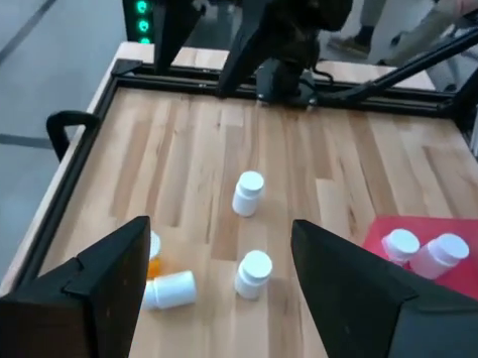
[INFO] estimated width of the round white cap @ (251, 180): 37 millimeters
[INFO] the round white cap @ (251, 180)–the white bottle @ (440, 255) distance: 265 millimeters
